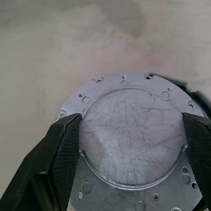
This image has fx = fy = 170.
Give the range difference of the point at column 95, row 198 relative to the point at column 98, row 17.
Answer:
-5.0 inches
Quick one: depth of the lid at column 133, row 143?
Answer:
3.7 inches
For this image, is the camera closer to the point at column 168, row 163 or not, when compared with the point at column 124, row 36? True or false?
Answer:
true
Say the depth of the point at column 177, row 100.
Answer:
4.1 inches
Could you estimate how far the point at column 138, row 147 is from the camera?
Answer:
3.7 inches
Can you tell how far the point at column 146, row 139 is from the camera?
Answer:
3.7 inches
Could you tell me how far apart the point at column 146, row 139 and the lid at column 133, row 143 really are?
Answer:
0.3 inches
